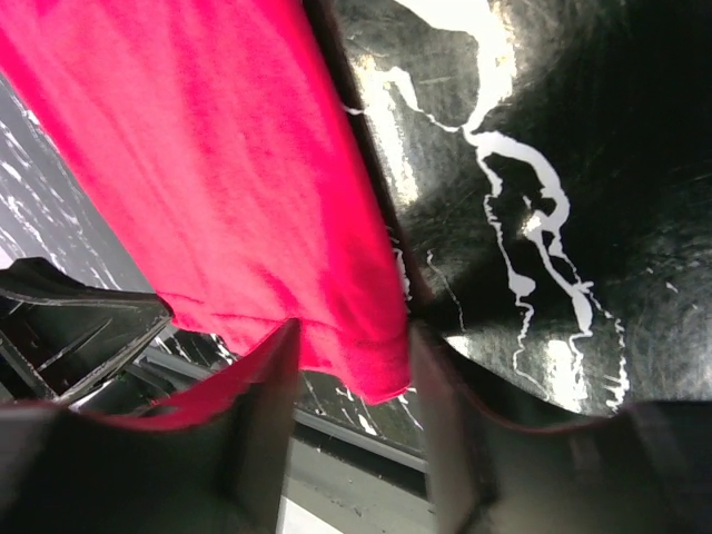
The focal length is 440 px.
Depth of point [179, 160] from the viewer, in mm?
162 millimeters
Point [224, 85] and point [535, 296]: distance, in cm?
10.7 centimeters
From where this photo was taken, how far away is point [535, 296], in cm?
11.4 centimeters
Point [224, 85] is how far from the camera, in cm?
12.8 centimeters
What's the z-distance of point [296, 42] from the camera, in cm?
10.5 centimeters
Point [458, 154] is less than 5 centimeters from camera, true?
no
